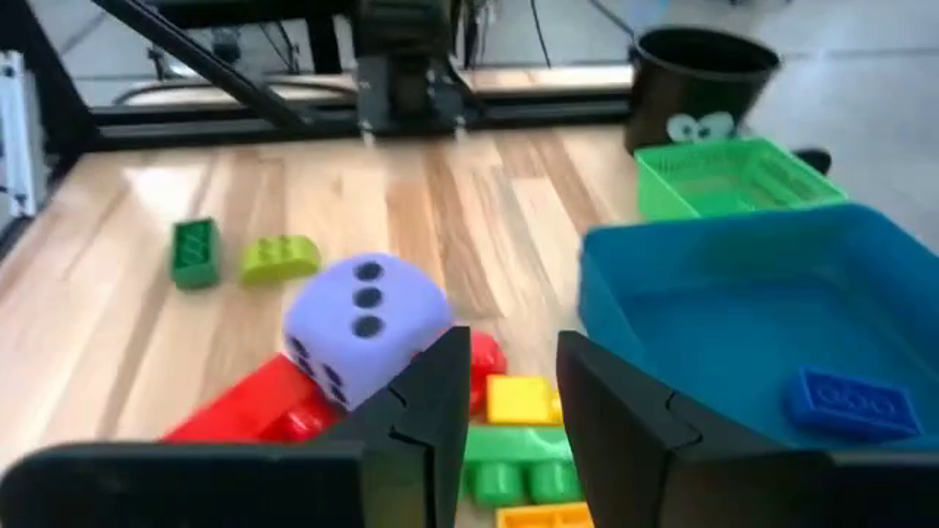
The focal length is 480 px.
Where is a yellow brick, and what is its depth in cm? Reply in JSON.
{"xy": [521, 399], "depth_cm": 28.9}
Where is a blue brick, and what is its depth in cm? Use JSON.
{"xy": [850, 399], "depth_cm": 30.7}
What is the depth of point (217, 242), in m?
0.40
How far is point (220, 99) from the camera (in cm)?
57.2
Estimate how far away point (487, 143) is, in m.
0.56
